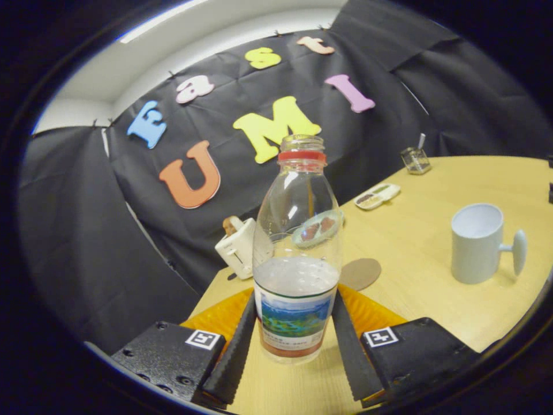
Operator: What's the camera's distance to the wooden table at pixel (435, 312)? Round it. Reply in plain English.
Robot: Roughly 14 centimetres.
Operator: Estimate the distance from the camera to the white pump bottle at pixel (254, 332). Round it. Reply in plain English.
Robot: I can't answer that: there isn't a white pump bottle in the photo.
Operator: Can you tell how far the surface at (438, 204) is from the camera? Round it. Reply in plain English.
Robot: 37 centimetres, roughly.
Operator: How far does the surface at (265, 183) sit from the small oval dish at pixel (377, 196)? Round it. Reply in plain English.
Robot: Approximately 46 centimetres.
Operator: Guess how far the surface at (420, 187) is from the lens. Round it. Reply in plain English.
Robot: Estimated at 52 centimetres.
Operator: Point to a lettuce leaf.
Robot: I can't tell, because I don't see any lettuce leaf.
Operator: checking depth order, the round brown coaster or the surface at (359, 134) nearer the camera? Reply in plain English.
Robot: The round brown coaster, I think.
